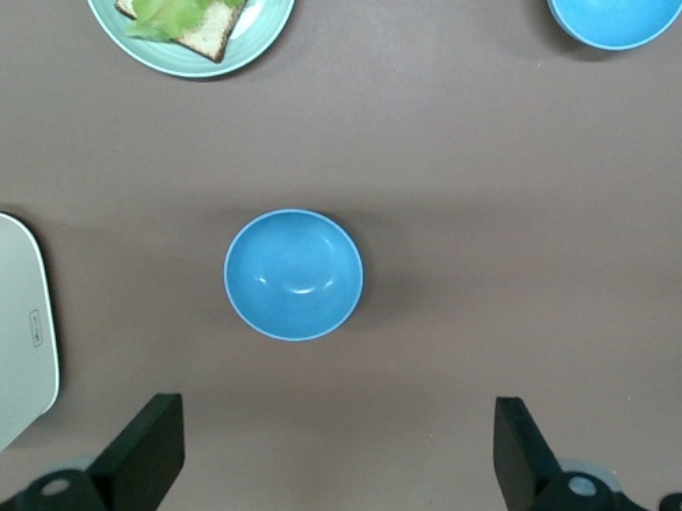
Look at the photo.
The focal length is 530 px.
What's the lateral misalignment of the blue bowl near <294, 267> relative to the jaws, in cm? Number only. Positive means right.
-8
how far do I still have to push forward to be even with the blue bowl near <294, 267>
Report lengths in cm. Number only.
39
